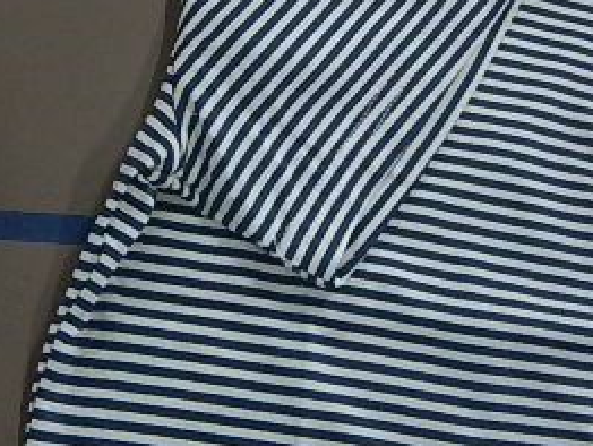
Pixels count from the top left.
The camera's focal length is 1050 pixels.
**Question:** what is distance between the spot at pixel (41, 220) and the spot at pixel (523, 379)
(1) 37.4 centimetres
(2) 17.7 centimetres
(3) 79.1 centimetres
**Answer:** (2)

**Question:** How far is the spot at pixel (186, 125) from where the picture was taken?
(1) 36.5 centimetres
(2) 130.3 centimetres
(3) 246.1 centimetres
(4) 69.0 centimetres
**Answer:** (1)

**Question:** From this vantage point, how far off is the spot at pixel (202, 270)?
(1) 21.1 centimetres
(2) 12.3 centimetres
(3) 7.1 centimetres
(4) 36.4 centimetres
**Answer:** (4)

